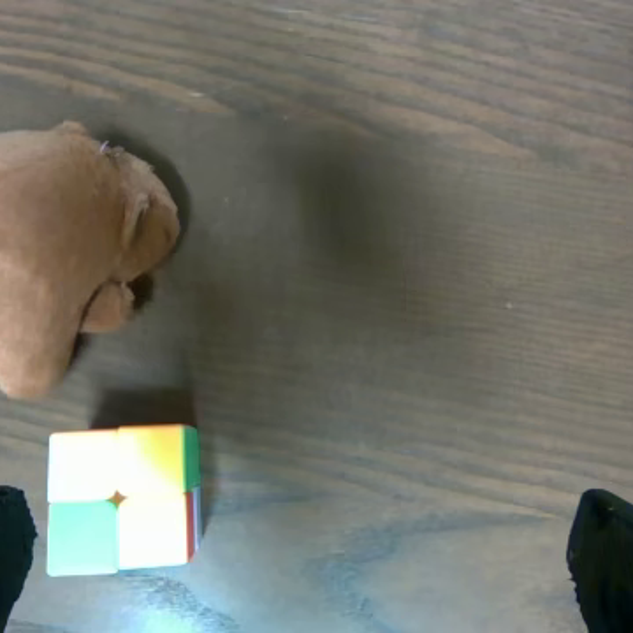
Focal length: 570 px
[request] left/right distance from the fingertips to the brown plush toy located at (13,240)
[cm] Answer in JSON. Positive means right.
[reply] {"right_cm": -9.3}
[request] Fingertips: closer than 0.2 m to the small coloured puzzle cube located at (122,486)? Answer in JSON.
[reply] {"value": true}
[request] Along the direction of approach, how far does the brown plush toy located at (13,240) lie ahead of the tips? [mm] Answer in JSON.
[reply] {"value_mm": 111}
